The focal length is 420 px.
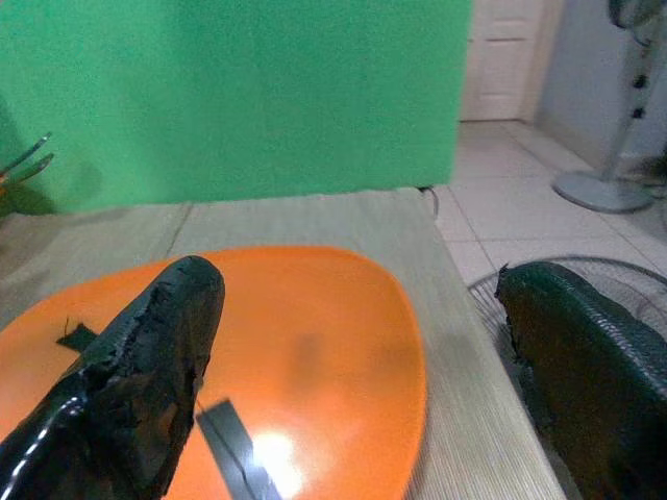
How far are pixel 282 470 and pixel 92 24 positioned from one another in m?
0.34

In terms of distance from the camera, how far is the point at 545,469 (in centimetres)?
18.8

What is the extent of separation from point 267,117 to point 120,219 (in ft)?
0.56

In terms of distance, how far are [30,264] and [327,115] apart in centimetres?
27.2

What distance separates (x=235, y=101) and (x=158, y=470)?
0.33 m

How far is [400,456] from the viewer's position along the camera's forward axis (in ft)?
0.62

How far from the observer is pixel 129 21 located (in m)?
0.32

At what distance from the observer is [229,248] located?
1.131ft

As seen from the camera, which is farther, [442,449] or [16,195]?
[16,195]

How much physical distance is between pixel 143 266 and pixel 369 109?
8.64 inches

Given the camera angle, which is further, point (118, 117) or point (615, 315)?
point (118, 117)

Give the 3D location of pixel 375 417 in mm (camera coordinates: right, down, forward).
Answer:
(20, 84, 205)

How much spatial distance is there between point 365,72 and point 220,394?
0.27 metres

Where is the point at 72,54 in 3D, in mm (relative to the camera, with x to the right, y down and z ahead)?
(-204, -147, 329)

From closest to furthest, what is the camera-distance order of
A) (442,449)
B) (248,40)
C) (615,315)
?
(615,315) < (442,449) < (248,40)

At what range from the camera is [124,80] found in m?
0.34

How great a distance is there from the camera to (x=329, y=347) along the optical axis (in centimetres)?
24.1

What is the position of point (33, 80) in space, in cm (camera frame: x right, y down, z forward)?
(-23.9, -13.0, 33.7)

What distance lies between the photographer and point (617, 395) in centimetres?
6.4

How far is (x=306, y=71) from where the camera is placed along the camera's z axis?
343 mm

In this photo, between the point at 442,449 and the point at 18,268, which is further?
the point at 18,268

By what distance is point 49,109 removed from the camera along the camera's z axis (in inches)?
13.76

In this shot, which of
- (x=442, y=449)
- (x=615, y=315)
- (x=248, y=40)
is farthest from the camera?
(x=248, y=40)
